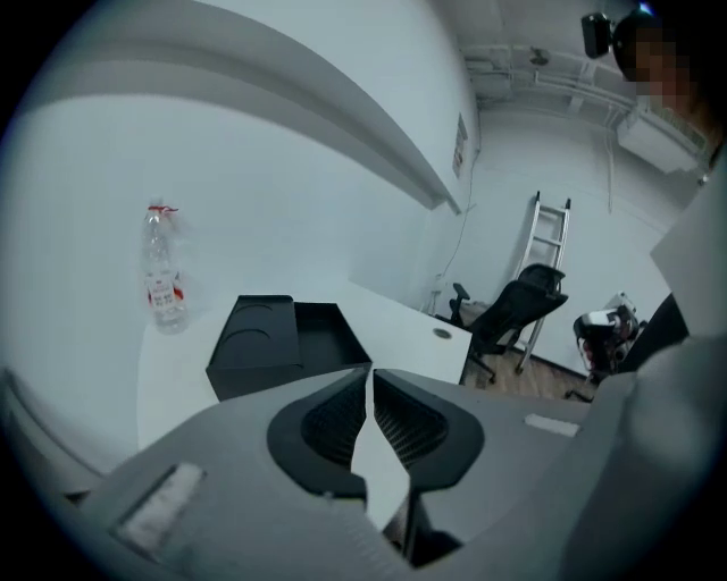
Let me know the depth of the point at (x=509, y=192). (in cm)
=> 140.9cm
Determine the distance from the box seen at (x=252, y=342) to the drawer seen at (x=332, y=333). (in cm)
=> 20.9cm
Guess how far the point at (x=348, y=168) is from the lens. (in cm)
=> 59.6cm
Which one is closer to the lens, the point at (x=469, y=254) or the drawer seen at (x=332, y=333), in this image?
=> the drawer seen at (x=332, y=333)
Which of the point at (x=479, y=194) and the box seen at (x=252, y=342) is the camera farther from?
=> the point at (x=479, y=194)
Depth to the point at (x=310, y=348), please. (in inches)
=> 14.0in
